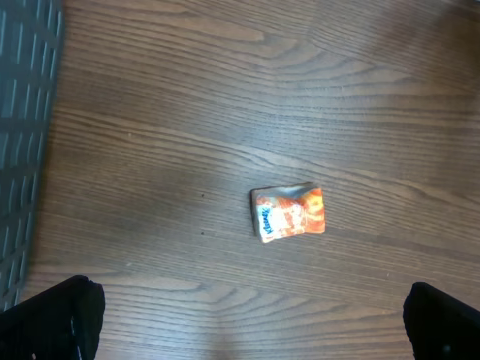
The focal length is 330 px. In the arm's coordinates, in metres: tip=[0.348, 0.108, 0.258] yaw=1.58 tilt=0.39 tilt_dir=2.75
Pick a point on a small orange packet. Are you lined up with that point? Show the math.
Small orange packet: at (287, 206)
Spot straight below the gripper: (211, 187)
Offset right in the picture ≈ 0.078 m
Offset up in the picture ≈ -0.017 m
Picture right, in the arm's axes = (cos(yaw), sin(yaw)) = (cos(1.58), sin(1.58)) = (-0.009, 1.000)
Picture up, in the arm's axes = (-sin(yaw), cos(yaw)) = (-1.000, -0.009)
Move = offset right · picture right + offset up · picture up = 0.078 · (-0.009, 1.000) + (-0.017) · (-1.000, -0.009) = (0.016, 0.078) m
New position = tip + move = (0.348, 0.108) + (0.016, 0.078) = (0.364, 0.186) m
Length of the move = √(0.016² + 0.078²) = 0.080 m
Lined up (within 0.02 m)? 0.080 ≥ 0.02, so no
